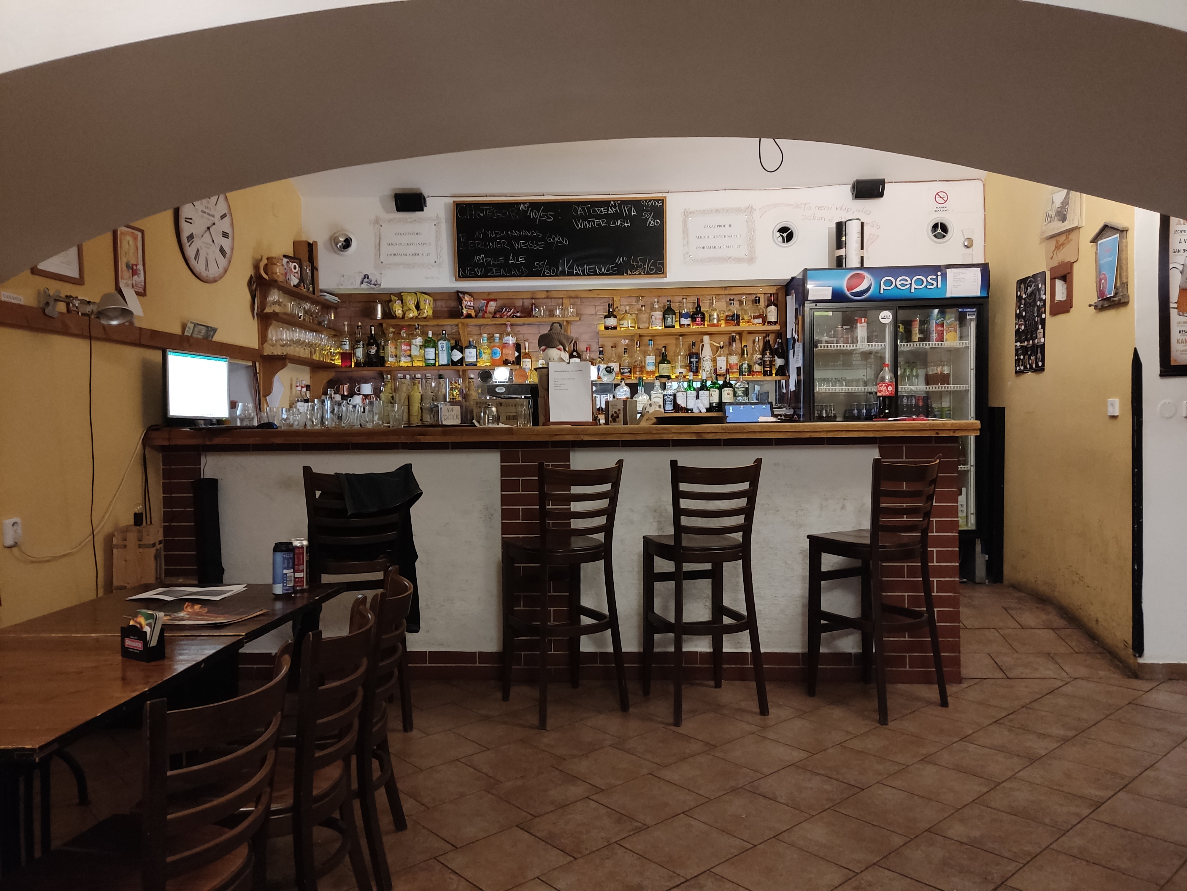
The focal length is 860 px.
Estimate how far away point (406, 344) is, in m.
6.44
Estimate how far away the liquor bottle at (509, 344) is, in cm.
607.4
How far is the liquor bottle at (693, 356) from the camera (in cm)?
601.5
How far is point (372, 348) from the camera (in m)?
6.45
